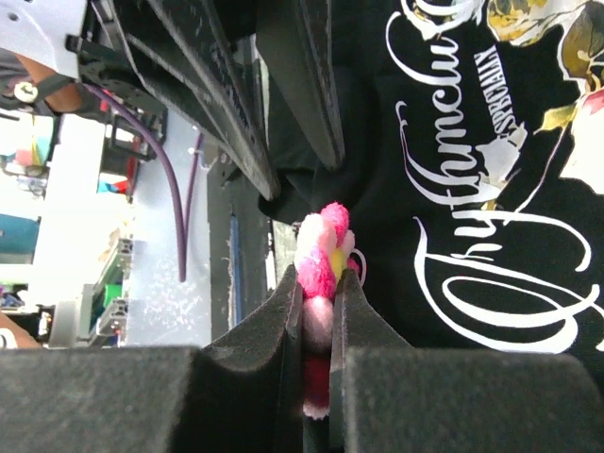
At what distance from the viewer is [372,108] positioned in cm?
23.6

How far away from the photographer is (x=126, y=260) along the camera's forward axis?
0.81 meters

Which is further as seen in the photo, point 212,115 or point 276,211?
point 276,211

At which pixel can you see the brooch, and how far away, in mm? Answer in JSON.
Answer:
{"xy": [322, 255], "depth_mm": 123}

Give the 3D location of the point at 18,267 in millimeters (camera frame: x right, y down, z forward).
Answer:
(-1565, 227, 2416)

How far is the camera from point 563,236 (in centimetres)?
14.0

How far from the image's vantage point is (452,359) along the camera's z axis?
3.2 centimetres

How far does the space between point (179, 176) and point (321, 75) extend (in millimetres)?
477

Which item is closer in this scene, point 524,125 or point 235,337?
point 235,337

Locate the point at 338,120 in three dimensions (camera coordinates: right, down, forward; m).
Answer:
(0.015, -0.042, 0.163)

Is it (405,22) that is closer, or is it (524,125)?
(524,125)

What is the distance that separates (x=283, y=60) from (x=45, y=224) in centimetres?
273.2

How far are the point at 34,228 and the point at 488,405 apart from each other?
291.5cm

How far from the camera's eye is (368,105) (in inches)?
9.42

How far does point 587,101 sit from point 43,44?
385 mm

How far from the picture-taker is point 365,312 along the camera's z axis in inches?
3.82

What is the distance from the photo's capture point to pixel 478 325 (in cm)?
16.2

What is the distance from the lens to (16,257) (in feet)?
8.03
